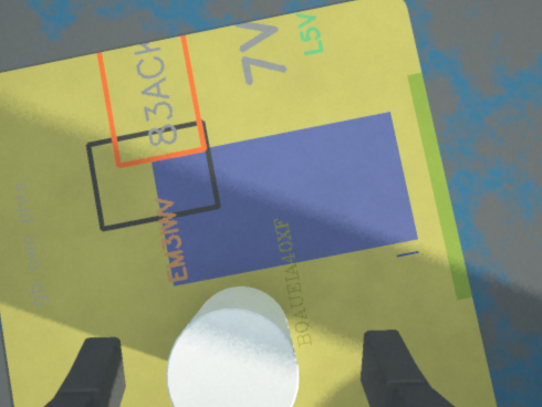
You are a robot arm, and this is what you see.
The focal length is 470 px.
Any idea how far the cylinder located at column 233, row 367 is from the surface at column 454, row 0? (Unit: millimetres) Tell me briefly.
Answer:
Estimated: 220 millimetres.
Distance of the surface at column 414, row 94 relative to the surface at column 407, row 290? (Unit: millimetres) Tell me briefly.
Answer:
About 103 millimetres.
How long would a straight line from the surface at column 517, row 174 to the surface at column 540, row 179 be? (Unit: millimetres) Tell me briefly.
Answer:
approx 12 millimetres
